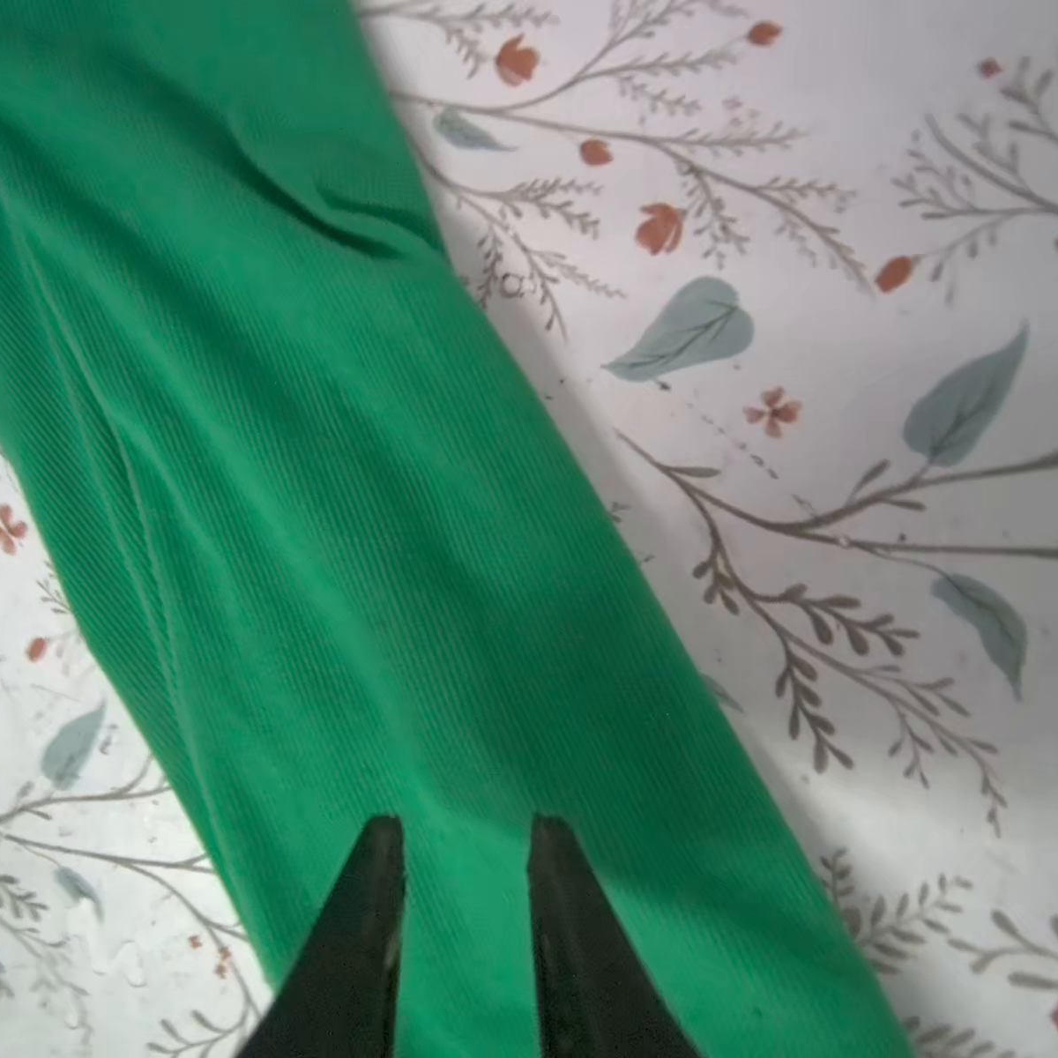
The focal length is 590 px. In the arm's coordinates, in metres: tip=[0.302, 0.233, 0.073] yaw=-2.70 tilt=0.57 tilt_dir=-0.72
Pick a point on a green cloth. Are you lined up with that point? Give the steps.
Green cloth: at (382, 519)
Where the gripper would land: (517, 739)
Gap right in the image ≈ -0.029 m
Gap up in the image ≈ 0.053 m
Image right, in the arm's axes = (cos(yaw), sin(yaw)) = (cos(-2.70), sin(-2.70)) = (-0.904, -0.427)
Image up, in the arm's axes = (-sin(yaw), cos(yaw)) = (0.427, -0.904)
Move = gap right * image right + gap up * image up = -0.029 * (-0.904, -0.427) + 0.053 * (0.427, -0.904) = (0.049, -0.036) m
New position = tip + move = (0.302, 0.233) + (0.049, -0.036) = (0.351, 0.197) m
Length of the move = sqrt(0.049^2 + (-0.036)^2) = 0.061 m
Lined up (within 0.02 m)? 0.061 >= 0.02, so no
